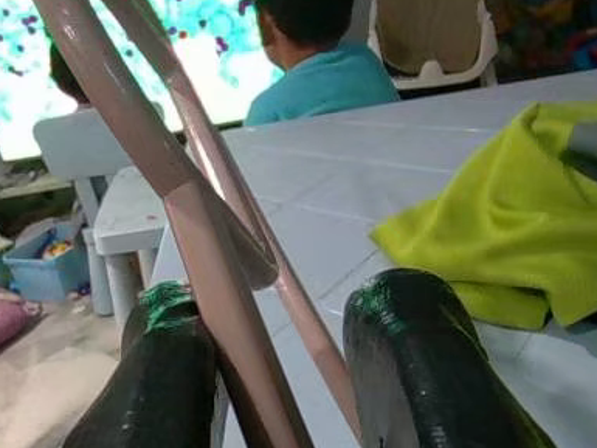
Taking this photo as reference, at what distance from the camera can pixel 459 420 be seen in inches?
2.48

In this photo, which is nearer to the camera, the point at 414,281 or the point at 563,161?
the point at 414,281

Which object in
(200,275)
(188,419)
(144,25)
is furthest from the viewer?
(144,25)

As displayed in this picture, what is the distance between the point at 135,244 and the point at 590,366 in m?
1.086

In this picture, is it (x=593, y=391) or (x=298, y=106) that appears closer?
(x=593, y=391)

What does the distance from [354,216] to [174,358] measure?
15.03 inches

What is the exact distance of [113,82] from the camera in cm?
8.9

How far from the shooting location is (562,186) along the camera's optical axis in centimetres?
31.7

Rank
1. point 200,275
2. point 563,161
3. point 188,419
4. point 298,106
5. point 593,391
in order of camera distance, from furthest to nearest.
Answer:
point 298,106, point 563,161, point 593,391, point 200,275, point 188,419

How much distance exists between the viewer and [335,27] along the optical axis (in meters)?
1.093

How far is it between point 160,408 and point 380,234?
0.341 meters

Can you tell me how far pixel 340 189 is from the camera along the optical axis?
510 millimetres

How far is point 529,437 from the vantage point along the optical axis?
0.063 m

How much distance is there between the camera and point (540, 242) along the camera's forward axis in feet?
0.969

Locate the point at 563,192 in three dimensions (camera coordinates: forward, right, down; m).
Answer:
(0.316, 0.127, -0.014)

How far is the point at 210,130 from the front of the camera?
154 mm

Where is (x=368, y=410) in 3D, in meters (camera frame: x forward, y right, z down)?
(0.087, 0.010, 0.026)

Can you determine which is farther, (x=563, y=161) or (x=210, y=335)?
(x=563, y=161)

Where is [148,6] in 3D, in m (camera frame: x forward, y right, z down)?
(0.167, -0.040, -0.057)

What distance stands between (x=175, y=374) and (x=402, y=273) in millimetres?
41

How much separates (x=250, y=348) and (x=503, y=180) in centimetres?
28.0

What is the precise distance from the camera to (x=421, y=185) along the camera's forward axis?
496mm
